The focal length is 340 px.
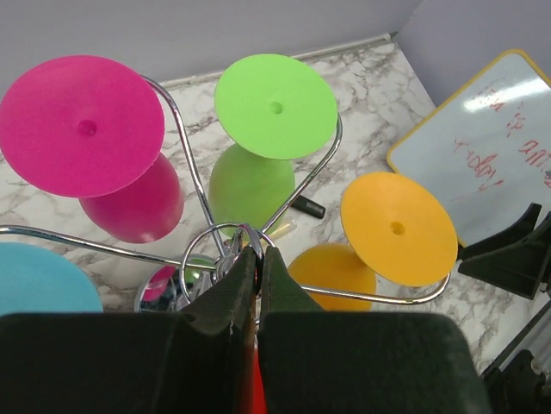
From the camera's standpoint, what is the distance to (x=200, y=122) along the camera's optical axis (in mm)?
575

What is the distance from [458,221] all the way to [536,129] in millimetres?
205

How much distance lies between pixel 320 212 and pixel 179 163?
25.1 centimetres

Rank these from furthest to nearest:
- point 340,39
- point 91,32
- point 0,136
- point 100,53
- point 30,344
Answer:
1. point 340,39
2. point 100,53
3. point 91,32
4. point 0,136
5. point 30,344

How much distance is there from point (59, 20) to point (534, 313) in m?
0.988

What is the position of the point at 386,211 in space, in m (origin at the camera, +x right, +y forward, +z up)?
(0.064, 0.198, 0.000)

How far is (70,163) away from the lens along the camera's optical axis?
0.503 ft

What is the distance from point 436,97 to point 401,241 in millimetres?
806

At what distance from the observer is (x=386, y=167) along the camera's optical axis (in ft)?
2.290

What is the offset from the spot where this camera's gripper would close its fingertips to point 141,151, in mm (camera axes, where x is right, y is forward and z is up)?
(-59, 12, 48)

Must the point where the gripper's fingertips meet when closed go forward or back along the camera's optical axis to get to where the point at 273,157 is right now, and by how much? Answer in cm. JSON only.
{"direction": "forward", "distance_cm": 3.5}

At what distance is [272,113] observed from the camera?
194mm

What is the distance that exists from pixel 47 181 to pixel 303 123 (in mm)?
131

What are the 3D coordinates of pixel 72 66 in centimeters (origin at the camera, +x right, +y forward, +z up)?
(-10.0, 16.2, 7.0)

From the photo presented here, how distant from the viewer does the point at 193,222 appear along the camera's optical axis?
0.519 m

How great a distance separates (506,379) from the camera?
0.634m

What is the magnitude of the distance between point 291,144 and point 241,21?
44.5cm

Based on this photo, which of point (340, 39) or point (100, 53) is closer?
point (100, 53)

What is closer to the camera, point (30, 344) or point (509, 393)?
point (30, 344)

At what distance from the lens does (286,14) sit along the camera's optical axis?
0.575 metres

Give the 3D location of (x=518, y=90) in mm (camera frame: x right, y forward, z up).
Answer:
(412, 572, 207)

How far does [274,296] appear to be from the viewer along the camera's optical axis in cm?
8.9

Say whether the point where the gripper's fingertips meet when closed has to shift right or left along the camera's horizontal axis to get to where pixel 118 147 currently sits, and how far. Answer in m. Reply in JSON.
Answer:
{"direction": "left", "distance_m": 0.070}

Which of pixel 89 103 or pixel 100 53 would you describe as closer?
pixel 89 103

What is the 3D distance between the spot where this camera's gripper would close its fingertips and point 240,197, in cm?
11.3

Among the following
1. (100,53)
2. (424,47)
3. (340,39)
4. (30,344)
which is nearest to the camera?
(30,344)

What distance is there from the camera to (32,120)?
154 mm
